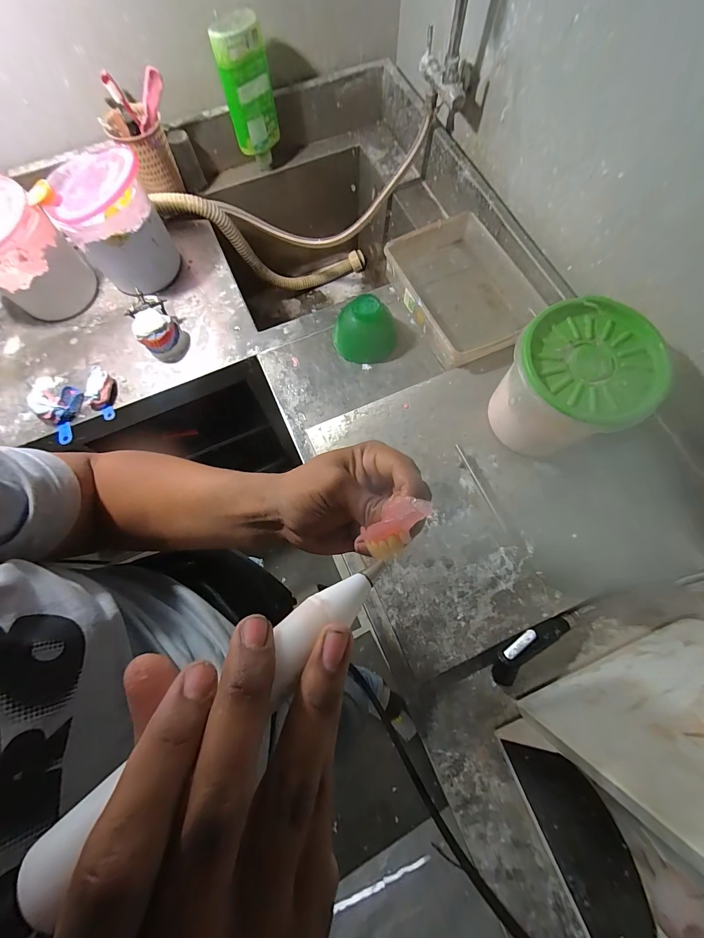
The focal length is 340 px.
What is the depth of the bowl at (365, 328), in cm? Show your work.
Edge pixels: (367, 293), (366, 365)
Actual span ≈ 13.0 cm
Span in pixels = √((367 − 366)² + (365 − 293)²) = 72 px
Distance from the camera = focal length × actual span ÷ span in pixels = 340 × 13.0 ÷ 72 = 61.4 cm
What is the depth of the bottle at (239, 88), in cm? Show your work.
Edge pixels: (228, 13), (269, 167)
Actual span ≈ 31.8 cm
Span in pixels = √((269 − 228)² + (167 − 13)²) = 159 px
Distance from the camera = focal length × actual span ÷ span in pixels = 340 × 31.8 ÷ 159 = 68.0 cm
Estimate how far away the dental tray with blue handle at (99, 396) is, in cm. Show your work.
Edge pixels: (94, 366), (111, 420)
Actual span ≈ 10.2 cm
Span in pixels = √((111 − 94)² + (420 − 366)²) = 57 px
Distance from the camera = focal length × actual span ÷ span in pixels = 340 × 10.2 ÷ 57 = 60.8 cm
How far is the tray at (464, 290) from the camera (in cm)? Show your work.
Edge pixels: (425, 225), (504, 349)
Actual span ≈ 27.4 cm
Span in pixels = √((504 − 425)² + (349 − 225)²) = 147 px
Distance from the camera = focal length × actual span ÷ span in pixels = 340 × 27.4 ÷ 147 = 63.4 cm
